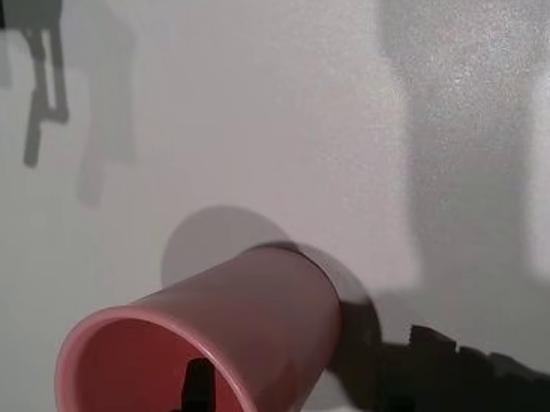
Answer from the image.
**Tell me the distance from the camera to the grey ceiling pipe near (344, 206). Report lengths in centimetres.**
I don't see the grey ceiling pipe anywhere in the frame.

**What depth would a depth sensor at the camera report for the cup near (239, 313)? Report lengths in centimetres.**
15.6 centimetres.

